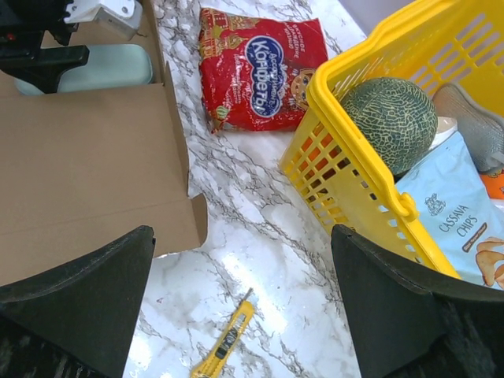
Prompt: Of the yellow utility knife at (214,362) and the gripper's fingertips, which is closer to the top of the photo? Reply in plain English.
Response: The gripper's fingertips are closer to the top edge than the yellow utility knife at (214,362).

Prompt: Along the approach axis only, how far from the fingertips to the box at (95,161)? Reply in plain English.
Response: Still 198 mm.

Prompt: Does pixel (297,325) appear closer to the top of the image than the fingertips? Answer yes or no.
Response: No.

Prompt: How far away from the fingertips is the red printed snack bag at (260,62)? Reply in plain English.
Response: 400 mm.

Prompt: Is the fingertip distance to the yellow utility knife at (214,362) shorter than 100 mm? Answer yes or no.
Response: no

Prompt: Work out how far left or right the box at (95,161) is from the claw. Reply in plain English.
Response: 192 mm left, more or less.

